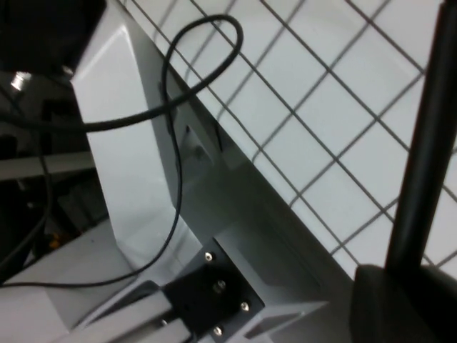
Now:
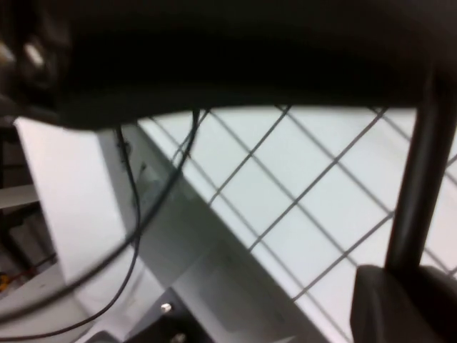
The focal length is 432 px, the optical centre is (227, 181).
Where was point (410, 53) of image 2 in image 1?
moved
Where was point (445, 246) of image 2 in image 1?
out of view
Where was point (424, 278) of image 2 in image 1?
on the gripper
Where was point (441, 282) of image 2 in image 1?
on the gripper
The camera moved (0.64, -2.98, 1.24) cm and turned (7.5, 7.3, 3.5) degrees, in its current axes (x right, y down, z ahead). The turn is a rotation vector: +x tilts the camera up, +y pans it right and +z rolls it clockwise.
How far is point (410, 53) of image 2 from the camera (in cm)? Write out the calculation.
In image 1: it moved, so can't triangulate
Depth ≈ 6.7 cm
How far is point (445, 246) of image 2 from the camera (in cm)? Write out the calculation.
In image 1: out of view, so can't triangulate
Depth ≈ 26.0 cm
